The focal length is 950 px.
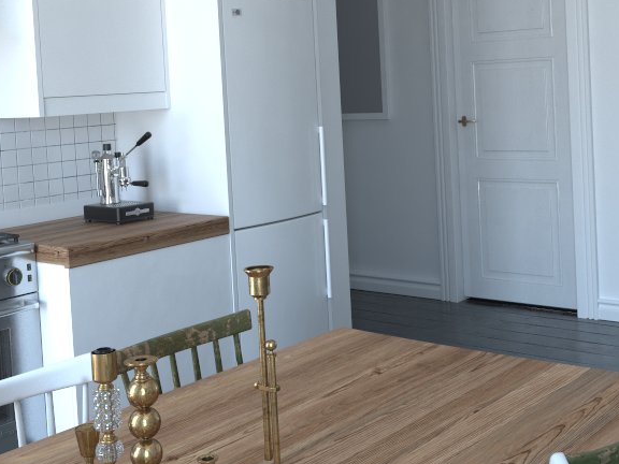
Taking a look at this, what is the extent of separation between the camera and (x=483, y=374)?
2.25 metres

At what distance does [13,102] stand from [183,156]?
736 mm

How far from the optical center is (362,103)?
618 cm

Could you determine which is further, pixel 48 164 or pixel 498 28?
pixel 498 28

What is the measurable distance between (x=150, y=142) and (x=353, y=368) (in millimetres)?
2137

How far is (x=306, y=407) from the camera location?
210 cm

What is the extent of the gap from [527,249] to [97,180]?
9.11ft

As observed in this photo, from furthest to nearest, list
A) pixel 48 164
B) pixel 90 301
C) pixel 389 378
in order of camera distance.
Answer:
pixel 48 164
pixel 90 301
pixel 389 378

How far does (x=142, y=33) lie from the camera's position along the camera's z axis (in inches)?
154

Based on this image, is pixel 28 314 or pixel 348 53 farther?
pixel 348 53

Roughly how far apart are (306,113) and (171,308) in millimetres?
1096

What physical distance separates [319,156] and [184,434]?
250 cm

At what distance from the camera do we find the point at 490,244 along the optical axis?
5808 mm

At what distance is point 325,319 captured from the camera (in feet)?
14.6

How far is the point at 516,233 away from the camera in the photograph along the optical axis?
568 centimetres

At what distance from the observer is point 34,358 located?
3508 mm

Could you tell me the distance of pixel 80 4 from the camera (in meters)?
3.68

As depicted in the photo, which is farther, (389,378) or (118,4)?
(118,4)

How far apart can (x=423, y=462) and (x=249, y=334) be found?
7.68 ft

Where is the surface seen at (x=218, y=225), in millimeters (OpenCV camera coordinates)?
(-368, -31, 3890)

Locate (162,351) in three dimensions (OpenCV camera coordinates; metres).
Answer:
(-0.35, 0.29, 2.36)

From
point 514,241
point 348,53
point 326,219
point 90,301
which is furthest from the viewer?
point 348,53

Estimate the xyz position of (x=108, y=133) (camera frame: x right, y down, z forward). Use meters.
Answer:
(-0.91, -0.45, 4.30)
